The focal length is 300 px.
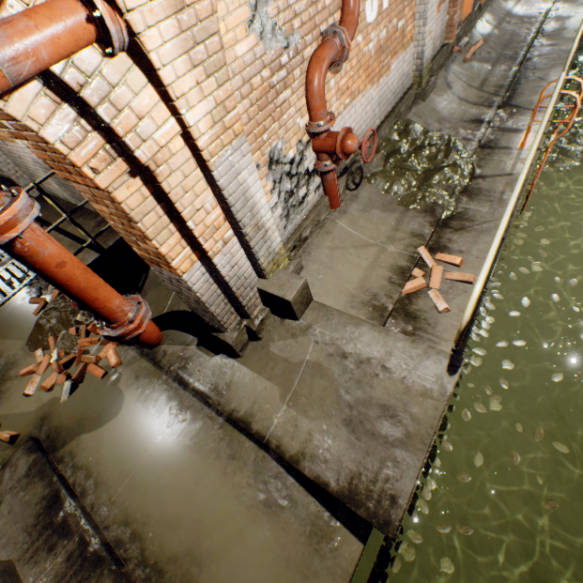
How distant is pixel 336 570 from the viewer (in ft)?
9.23

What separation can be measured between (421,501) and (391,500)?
1.19 m

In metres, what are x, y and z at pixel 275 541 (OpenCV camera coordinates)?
(-0.16, 2.44, 2.94)

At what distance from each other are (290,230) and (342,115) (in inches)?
68.6

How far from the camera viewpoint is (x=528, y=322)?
8.04 meters

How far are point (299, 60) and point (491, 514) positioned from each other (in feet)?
27.8

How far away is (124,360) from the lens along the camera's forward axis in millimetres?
4593

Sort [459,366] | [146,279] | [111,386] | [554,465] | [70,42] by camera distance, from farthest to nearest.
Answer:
[554,465] → [146,279] → [111,386] → [459,366] → [70,42]

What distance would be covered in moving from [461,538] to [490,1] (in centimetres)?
1256

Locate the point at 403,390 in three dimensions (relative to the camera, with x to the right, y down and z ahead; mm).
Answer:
(1098, 971, 2966)

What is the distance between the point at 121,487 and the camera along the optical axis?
348 cm

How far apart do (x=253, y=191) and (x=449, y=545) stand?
24.3ft

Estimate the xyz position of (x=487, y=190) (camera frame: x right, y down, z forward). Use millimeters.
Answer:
(2946, -1523, 4529)

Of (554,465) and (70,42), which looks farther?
(554,465)

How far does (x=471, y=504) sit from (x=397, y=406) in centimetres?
524

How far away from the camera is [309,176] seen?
391 cm

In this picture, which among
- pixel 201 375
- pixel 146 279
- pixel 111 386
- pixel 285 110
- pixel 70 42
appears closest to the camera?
pixel 70 42

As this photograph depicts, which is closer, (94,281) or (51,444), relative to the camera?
(94,281)

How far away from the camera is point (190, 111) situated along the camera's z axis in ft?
6.83

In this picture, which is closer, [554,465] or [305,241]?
[305,241]

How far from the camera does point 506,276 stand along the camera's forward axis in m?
8.63

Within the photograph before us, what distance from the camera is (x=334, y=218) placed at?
4350mm

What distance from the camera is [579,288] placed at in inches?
330
